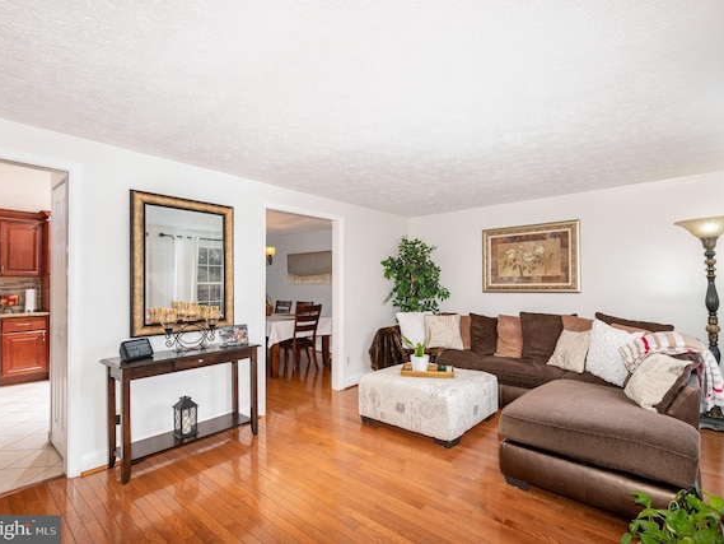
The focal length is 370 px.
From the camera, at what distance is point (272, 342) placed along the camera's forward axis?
17.1 feet

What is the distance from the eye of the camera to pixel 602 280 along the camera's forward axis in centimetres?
401

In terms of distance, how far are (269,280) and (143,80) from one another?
23.0ft

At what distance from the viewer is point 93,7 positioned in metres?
1.39

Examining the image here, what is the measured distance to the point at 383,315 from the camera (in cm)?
528

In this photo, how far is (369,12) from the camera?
4.49ft

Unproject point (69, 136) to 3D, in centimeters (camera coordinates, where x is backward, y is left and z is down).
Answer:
(-264, 200, -93)

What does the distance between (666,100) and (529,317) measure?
2.66m

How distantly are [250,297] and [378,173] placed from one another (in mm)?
1712

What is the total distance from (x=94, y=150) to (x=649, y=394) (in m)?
4.07

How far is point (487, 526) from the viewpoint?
1949 millimetres

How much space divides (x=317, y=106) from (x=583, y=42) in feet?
4.40

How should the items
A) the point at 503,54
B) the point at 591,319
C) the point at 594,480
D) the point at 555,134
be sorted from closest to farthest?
1. the point at 503,54
2. the point at 594,480
3. the point at 555,134
4. the point at 591,319

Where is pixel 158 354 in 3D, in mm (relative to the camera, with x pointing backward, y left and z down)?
(-2875, 1534, 627)

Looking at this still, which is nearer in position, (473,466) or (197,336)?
(473,466)

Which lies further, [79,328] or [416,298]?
[416,298]

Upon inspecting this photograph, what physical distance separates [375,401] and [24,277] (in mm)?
5468

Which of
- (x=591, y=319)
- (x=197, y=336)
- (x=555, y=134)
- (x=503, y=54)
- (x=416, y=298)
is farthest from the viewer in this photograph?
(x=416, y=298)

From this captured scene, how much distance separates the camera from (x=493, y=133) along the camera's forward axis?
8.15 feet

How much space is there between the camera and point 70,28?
1519 mm

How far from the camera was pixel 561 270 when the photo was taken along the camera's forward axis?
428cm

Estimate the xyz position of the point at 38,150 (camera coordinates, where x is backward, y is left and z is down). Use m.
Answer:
(-2.52, 2.10, -0.79)

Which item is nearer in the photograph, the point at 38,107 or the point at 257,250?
the point at 38,107
